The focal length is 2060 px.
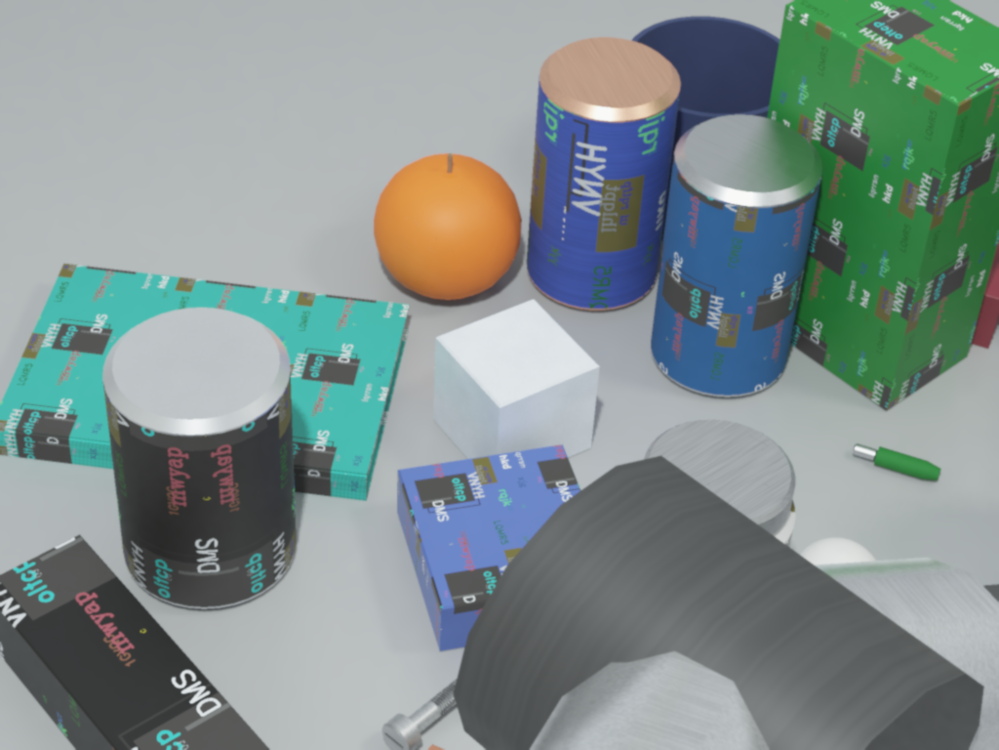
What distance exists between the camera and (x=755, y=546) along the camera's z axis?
1.456 feet

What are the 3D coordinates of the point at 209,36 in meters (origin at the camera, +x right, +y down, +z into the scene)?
(-0.167, -0.194, 1.180)

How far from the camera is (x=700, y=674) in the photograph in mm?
417

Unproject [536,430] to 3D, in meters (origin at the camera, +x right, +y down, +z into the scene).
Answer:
(0.016, 0.024, 0.913)

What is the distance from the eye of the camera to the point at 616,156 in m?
0.949

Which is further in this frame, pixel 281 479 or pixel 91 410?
pixel 91 410

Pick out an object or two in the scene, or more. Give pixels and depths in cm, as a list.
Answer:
- block (514, 385): 89.8 cm
- bolt (415, 724): 81.3 cm

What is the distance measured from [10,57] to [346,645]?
469 millimetres

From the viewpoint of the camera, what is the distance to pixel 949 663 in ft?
1.401

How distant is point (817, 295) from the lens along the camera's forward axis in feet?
3.196

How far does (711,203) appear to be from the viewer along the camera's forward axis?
0.899 meters

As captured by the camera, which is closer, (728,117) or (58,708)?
(58,708)

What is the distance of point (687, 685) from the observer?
16.29 inches

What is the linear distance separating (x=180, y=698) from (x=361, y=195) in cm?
36.9

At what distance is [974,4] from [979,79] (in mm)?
396

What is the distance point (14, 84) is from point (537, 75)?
0.291 m

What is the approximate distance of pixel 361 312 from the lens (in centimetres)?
98.4

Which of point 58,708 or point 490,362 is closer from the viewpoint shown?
point 58,708
